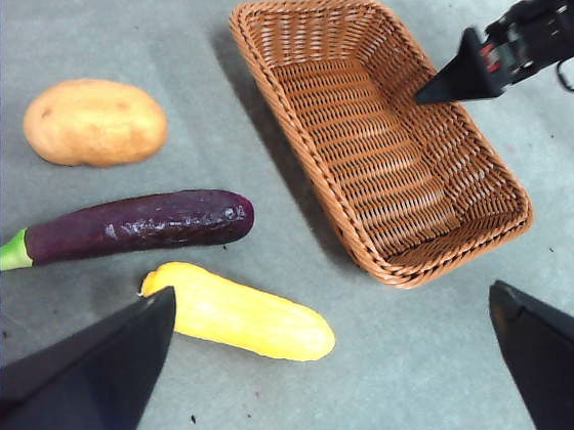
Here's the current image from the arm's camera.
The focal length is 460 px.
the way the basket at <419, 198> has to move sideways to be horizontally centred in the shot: left.
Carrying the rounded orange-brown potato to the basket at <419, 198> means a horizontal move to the right in the frame.
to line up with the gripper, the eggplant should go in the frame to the right.
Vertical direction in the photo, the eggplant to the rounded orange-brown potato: up.
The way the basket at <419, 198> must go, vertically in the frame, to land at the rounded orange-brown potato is up.
